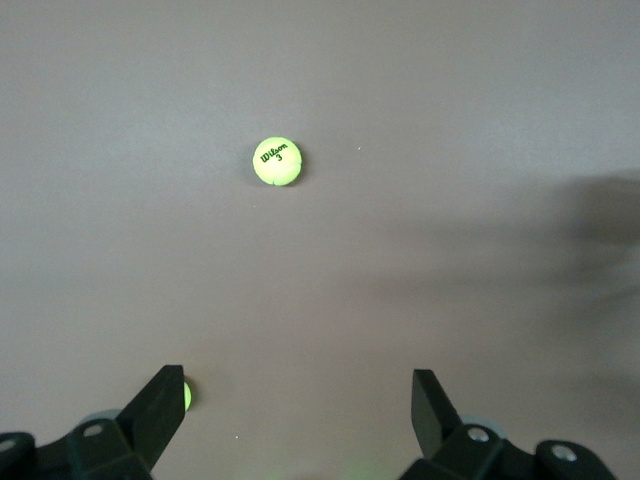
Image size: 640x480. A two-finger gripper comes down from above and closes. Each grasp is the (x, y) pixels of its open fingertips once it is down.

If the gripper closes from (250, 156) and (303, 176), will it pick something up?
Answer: Yes

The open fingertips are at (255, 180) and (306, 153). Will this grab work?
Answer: Yes

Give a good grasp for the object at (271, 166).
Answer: [[269, 190], [288, 132]]

